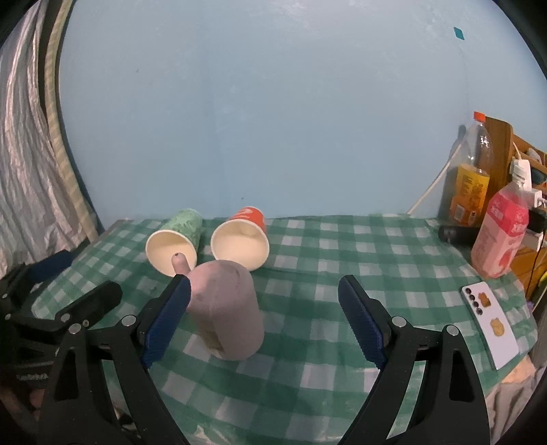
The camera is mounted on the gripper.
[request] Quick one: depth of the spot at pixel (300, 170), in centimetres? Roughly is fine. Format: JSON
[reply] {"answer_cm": 41}
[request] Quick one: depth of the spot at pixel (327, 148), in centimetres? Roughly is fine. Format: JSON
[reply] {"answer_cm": 38}
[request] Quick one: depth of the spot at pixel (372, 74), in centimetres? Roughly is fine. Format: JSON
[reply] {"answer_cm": 29}
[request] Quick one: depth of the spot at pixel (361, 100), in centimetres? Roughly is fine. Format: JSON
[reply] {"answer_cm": 32}
